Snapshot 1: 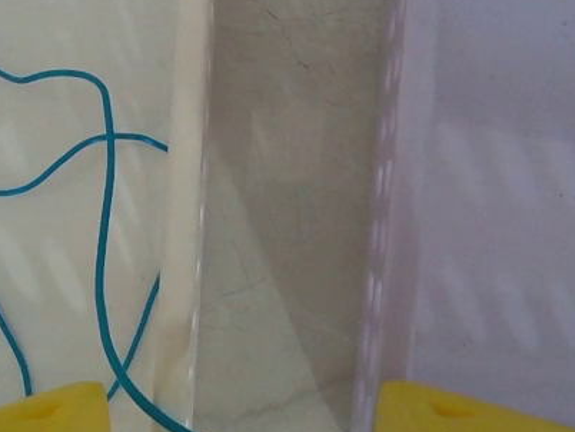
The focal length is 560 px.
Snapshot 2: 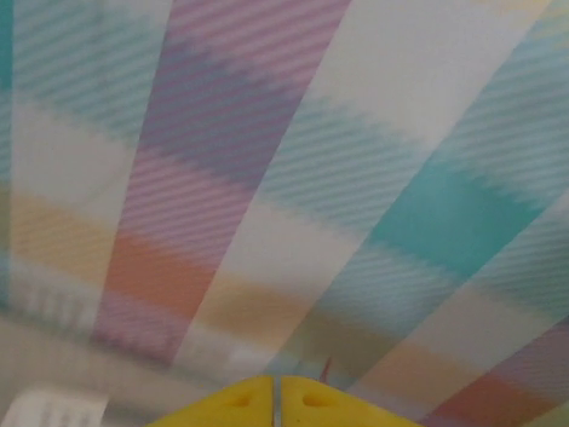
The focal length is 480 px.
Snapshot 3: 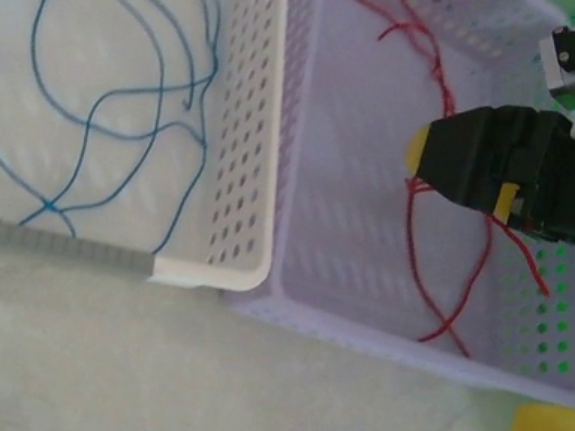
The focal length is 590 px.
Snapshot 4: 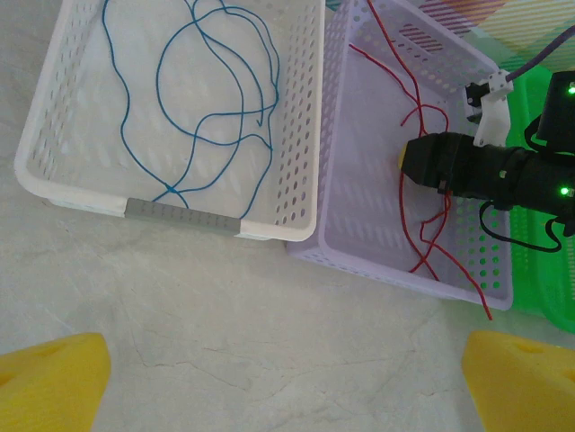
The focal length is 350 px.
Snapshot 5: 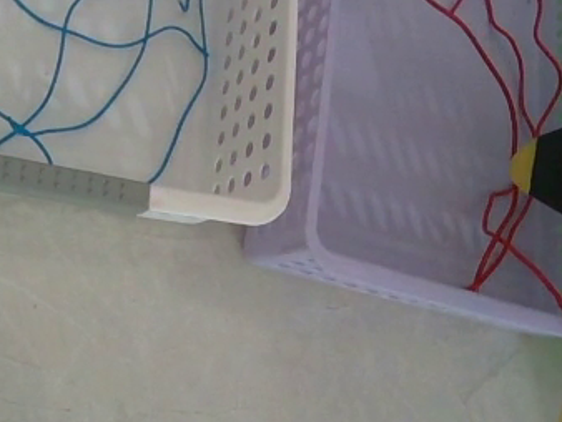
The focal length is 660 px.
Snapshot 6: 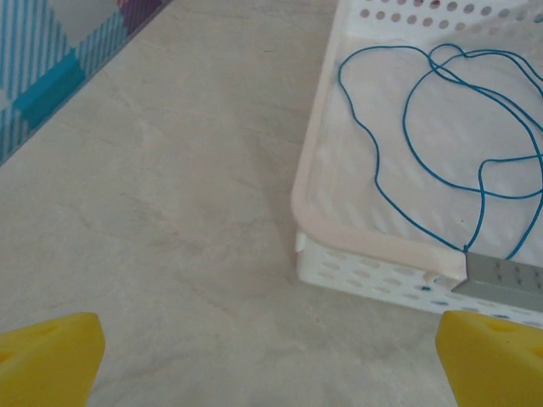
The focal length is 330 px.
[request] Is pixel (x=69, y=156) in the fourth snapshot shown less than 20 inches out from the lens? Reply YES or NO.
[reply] YES.
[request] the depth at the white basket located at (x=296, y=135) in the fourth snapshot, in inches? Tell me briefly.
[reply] It's 13.6 inches away.
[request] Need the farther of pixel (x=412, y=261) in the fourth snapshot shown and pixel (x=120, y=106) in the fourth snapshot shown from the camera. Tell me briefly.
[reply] Pixel (x=412, y=261) in the fourth snapshot shown is further away.
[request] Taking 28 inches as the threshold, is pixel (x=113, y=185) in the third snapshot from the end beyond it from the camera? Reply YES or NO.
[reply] NO.
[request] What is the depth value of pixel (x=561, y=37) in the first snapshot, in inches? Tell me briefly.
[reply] Depth: 6.9 inches.
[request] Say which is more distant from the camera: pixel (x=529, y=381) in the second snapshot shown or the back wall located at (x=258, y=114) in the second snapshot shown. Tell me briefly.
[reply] Pixel (x=529, y=381) in the second snapshot shown lies farther out.
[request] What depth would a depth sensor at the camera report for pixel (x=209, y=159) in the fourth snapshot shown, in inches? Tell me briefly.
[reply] Roughly 13.7 inches from the viewpoint.
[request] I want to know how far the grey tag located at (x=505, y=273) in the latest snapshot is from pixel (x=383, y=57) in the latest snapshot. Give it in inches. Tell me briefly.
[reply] ~10.1 inches
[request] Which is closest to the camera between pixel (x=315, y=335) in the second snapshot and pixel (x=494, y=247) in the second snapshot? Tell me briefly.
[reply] Pixel (x=494, y=247) in the second snapshot.
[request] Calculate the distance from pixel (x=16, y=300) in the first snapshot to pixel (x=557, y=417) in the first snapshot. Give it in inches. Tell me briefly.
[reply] It comes to 6.7 inches.
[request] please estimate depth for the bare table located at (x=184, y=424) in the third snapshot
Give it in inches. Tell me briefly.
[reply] The camera is 13.8 inches from the bare table located at (x=184, y=424) in the third snapshot.
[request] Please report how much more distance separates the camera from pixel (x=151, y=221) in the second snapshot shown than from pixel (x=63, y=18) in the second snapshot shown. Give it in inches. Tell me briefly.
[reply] 3.8 inches farther.
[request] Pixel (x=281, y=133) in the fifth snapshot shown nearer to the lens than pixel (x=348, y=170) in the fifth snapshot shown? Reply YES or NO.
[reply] YES.
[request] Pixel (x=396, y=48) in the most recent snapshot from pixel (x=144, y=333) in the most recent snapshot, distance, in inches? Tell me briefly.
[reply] They're about 12.7 inches apart.
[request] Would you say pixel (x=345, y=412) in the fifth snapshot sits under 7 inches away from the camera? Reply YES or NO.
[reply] NO.
